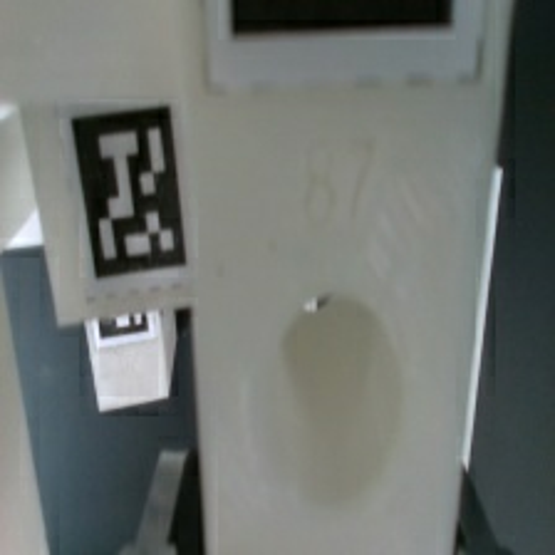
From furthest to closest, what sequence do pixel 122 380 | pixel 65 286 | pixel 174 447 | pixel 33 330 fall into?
pixel 174 447
pixel 33 330
pixel 122 380
pixel 65 286

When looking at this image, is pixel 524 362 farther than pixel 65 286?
Yes

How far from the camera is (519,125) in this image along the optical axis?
19.1 cm

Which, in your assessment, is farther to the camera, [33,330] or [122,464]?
[122,464]

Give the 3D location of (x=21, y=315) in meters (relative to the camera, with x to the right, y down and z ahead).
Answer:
(-0.130, 0.012, 0.196)

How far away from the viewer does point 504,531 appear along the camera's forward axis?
25.2cm

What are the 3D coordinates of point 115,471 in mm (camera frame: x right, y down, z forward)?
(-94, 63, 222)

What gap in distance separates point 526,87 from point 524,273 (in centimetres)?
5.7

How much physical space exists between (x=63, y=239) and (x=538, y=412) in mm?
253

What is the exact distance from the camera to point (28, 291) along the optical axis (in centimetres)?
19.3

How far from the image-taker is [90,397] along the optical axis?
0.21m

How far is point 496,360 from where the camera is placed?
0.22 m

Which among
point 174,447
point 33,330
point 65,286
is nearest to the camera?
point 65,286

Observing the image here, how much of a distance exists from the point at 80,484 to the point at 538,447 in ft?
0.89

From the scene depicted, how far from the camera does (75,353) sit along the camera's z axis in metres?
0.20

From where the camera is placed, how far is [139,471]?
0.731 ft

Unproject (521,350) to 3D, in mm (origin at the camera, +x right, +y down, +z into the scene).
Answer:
(135, 25, 221)

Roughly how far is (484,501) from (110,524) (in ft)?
0.74

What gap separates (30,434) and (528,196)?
27.1cm

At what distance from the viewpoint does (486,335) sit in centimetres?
21.8

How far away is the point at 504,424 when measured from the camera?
0.23 m

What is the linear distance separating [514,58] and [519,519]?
0.543 ft

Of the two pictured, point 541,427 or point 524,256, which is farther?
point 541,427
